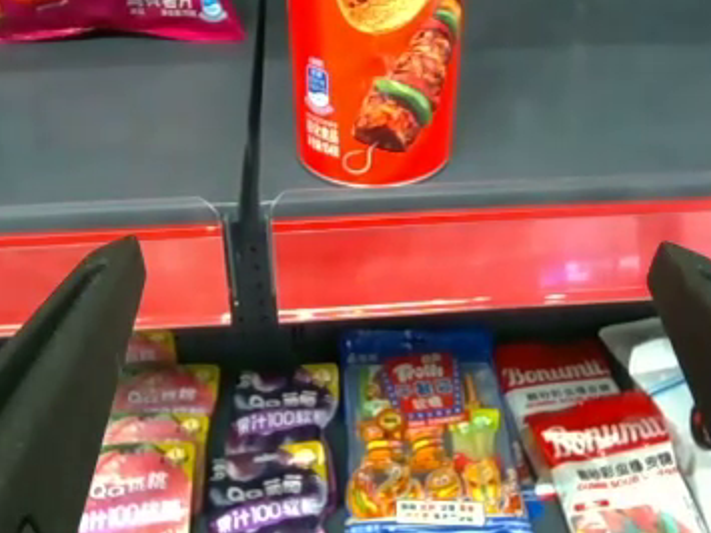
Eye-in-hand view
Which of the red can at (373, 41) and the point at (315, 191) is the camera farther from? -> point at (315, 191)
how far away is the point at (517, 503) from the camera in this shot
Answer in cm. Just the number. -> 57.0
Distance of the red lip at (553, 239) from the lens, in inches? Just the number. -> 10.0
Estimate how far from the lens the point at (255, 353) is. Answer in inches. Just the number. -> 27.8
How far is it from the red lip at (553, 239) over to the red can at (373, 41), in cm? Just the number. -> 10.1
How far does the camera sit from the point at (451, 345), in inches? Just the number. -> 27.0
